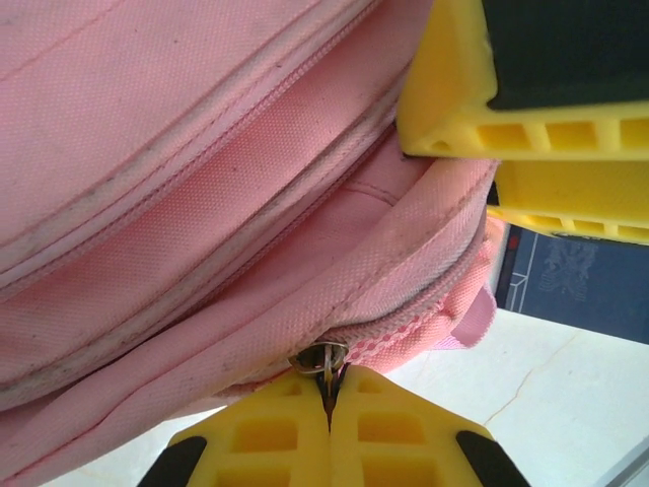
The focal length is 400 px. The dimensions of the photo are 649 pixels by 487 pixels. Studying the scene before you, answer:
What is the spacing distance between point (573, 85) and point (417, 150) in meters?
0.038

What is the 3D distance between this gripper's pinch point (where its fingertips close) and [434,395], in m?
0.118

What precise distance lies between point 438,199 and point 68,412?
97 millimetres

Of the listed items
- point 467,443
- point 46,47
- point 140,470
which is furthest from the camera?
point 140,470

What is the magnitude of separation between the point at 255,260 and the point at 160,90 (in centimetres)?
4.4

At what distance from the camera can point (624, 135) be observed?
0.203ft

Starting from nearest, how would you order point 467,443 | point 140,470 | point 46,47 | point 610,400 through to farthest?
point 467,443
point 46,47
point 140,470
point 610,400

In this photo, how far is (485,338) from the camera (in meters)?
0.202

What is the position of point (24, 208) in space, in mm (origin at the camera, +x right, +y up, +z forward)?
(-66, 8, 87)

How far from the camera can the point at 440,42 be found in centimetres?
7.5

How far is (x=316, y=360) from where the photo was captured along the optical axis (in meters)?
0.087

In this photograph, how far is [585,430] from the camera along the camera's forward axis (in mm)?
228

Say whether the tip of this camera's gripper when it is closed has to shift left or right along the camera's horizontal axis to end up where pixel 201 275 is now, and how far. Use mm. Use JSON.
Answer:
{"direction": "left", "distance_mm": 31}

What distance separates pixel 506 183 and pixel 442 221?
0.045 meters

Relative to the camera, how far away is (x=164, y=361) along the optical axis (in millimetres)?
89

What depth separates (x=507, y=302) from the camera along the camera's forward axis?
20.3cm

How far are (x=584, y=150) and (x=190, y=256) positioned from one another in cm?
8.3

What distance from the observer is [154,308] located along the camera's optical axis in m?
0.095

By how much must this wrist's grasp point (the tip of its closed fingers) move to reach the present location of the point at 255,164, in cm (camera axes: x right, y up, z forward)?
(-1.8, 5.3, 0.0)

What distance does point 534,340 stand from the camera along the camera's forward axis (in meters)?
0.213

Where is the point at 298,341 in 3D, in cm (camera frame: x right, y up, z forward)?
(-0.5, -2.0, 8.2)

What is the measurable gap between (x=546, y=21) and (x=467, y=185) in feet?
0.119

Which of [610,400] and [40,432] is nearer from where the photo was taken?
[40,432]

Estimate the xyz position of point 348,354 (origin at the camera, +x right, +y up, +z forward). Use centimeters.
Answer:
(0.5, -2.6, 9.4)

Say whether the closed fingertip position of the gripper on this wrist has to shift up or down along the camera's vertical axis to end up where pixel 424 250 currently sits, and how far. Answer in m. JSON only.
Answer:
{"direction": "up", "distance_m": 0.033}

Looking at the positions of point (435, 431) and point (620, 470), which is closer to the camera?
point (435, 431)

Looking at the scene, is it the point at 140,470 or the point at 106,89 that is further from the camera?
the point at 140,470
